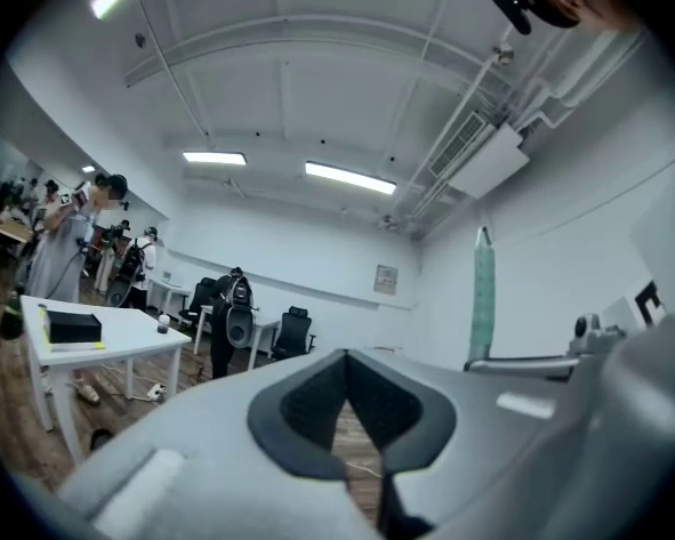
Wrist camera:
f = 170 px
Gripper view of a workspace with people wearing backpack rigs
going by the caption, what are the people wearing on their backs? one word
Backpacks

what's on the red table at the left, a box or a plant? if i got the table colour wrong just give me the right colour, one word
White

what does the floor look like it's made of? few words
wood or wood-look planks

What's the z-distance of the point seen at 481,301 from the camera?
The point seen at 481,301 sits about 13 centimeters away.

